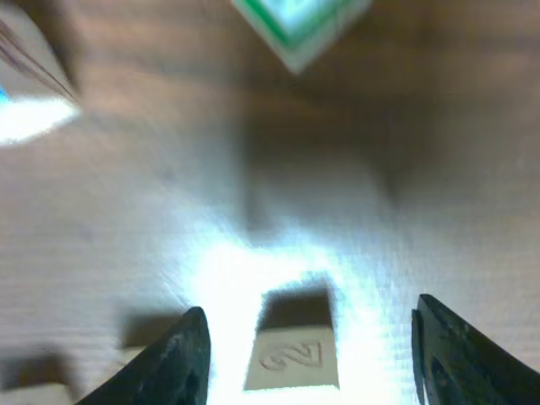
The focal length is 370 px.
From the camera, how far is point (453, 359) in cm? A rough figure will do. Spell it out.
Seven centimetres.

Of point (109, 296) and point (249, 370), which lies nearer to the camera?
Point (249, 370).

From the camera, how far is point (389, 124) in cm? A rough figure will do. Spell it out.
Twelve centimetres.

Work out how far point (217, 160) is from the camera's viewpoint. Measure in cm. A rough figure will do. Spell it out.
Thirteen centimetres.

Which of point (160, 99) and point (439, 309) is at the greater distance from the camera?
Point (160, 99).

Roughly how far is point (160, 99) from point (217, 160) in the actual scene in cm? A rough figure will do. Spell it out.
Three centimetres.

